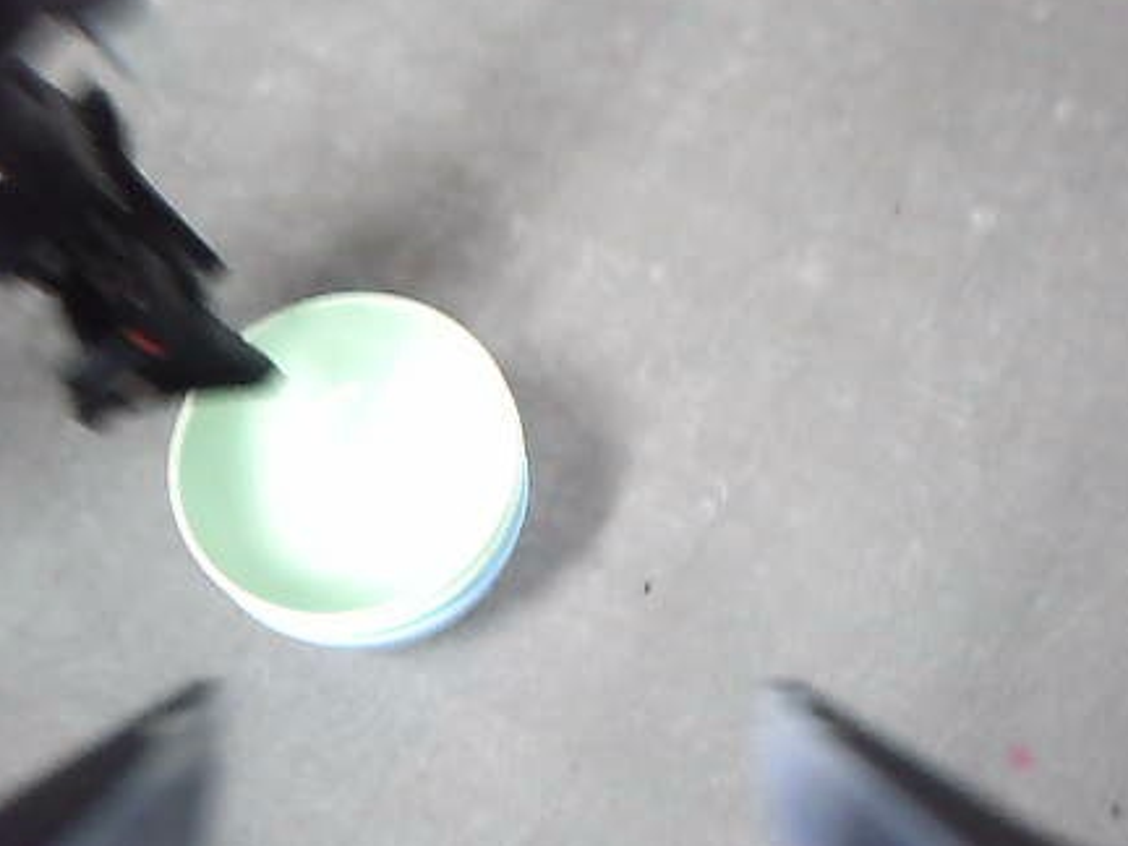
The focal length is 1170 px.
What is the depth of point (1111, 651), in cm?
47.2
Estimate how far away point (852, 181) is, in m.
0.583
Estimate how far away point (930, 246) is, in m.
0.562
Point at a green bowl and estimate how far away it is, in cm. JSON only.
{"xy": [348, 492], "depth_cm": 51.6}
